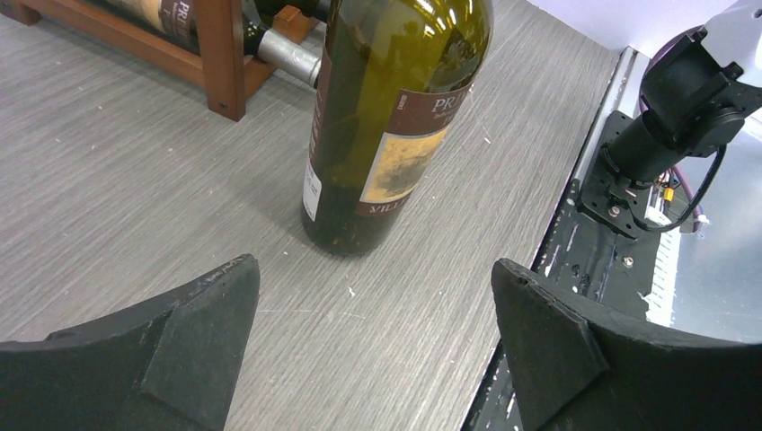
- If the camera had to face away from the wine rack seen at (x=231, y=75), which way would it rotate, left or right?
- right
- Suppose the wine rack seen at (x=231, y=75) gets nudged to the right in the picture; would it end up more centred?
- yes
